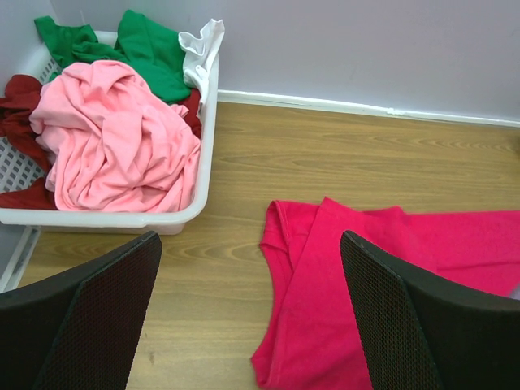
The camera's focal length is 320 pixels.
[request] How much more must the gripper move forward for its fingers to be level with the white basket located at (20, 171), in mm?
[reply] 203 mm.
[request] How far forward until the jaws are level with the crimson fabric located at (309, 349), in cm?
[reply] 1.9 cm.
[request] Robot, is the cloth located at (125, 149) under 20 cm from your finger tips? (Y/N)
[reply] N.
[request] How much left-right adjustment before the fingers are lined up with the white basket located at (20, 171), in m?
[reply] 0.301 m left.
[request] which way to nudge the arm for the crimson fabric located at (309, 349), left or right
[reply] Right.
